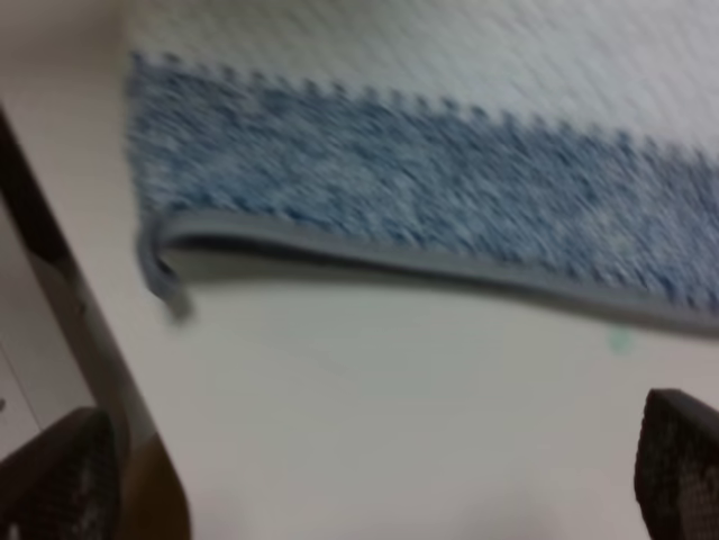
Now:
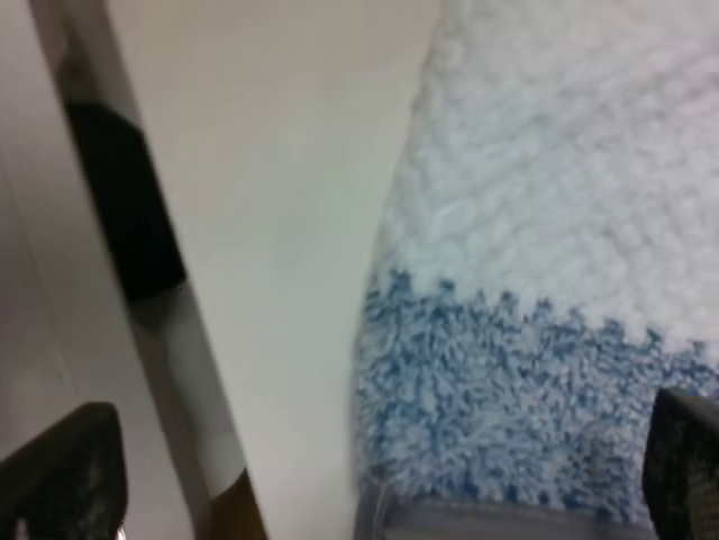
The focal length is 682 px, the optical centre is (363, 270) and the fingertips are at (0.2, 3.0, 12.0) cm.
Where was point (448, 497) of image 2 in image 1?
[191, 205]
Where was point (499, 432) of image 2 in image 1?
[233, 167]
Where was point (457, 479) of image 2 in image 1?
[198, 194]
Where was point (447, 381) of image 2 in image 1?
[188, 133]
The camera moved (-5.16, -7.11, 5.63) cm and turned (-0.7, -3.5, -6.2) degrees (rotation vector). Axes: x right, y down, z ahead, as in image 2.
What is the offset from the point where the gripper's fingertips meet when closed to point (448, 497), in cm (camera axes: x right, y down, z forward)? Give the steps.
In image 1: (191, 205)
Lens distortion: small
With the camera's turn undone = (191, 205) rotated by (0.7, 3.5, 6.2) degrees = (243, 182)
Parallax in y = 182 - 497 = -315 px
Pixels from centre = 182 - 270 = -88 px
Depth = (focal length * move down - pixels from centre * move ahead) / parallax = (682 * (-7.11) - (-88) * 5.63) / (-315) = (-4849.02 - (-495.44)) / (-315) = -4353.58 / (-315) = 13.8 cm
Right of the camera = (x - centre x) * depth / focal length = (448 - 363) * 13.8 / 682 = 1.7 cm
Down from the camera = (y - centre y) * depth / focal length = (497 - 270) * 13.8 / 682 = 4.6 cm
From the fingertips = (right, down, depth) - fingertips = (1.7, 4.6, 13.8) - (0.2, 3.0, 12.0) = (1.5, 1.6, 1.8) cm
Would closing now pinch that exact spot? no
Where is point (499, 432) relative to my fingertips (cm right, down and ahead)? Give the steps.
In image 1: (233, 167)
Lens distortion: small
With the camera's turn undone = (233, 167) rotated by (0.7, 3.5, 6.2) degrees = (288, 148)
Parallax in y = 148 - 432 = -284 px
Pixels from centre = 148 - 270 = -122 px
Depth = (focal length * move down - pixels from centre * move ahead) / parallax = (682 * (-7.11) - (-122) * 5.63) / (-284) = (-4849.02 - (-686.86)) / (-284) = -4162.16 / (-284) = 14.7 cm
Right of the camera = (x - centre x) * depth / focal length = (499 - 363) * 14.7 / 682 = 2.9 cm
Down from the camera = (y - centre y) * depth / focal length = (432 - 270) * 14.7 / 682 = 3.5 cm
From the fingertips = (right, down, depth) - fingertips = (2.9, 3.5, 14.7) - (0.2, 3.0, 12.0) = (2.7, 0.5, 2.7) cm
Would closing now pinch that exact spot? no
